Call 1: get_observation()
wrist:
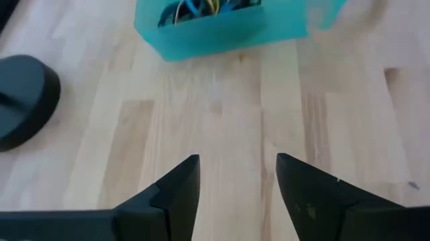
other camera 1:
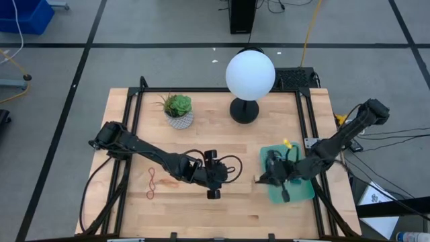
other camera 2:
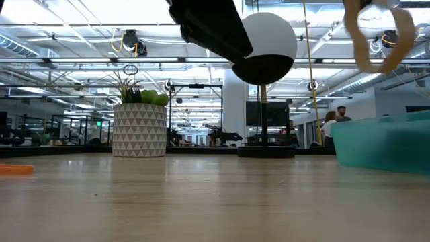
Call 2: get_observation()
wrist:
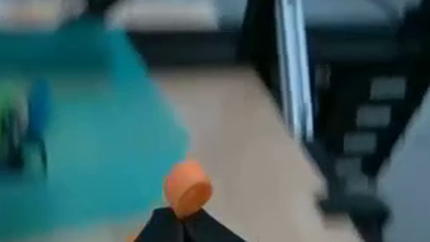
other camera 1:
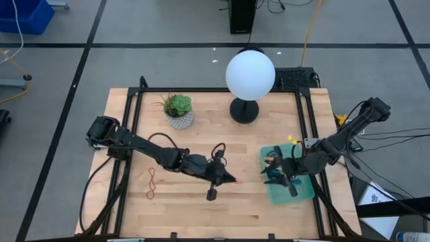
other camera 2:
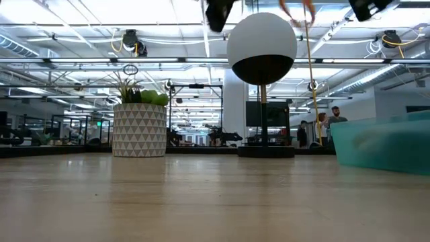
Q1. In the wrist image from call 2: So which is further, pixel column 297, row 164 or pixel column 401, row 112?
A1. pixel column 401, row 112

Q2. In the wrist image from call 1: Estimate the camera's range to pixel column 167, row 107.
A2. approximately 285 millimetres

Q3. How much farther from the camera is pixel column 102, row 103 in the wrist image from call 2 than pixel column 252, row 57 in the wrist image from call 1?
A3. 160 millimetres

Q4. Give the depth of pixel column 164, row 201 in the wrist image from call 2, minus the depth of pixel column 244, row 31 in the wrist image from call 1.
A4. 86 millimetres

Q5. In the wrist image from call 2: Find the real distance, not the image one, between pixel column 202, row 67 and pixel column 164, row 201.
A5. approximately 214 millimetres

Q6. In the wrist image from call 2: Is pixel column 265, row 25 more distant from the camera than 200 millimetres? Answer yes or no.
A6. yes

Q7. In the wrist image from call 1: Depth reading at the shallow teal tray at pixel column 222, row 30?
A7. approximately 265 millimetres

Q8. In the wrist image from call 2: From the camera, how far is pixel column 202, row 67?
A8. approximately 534 millimetres

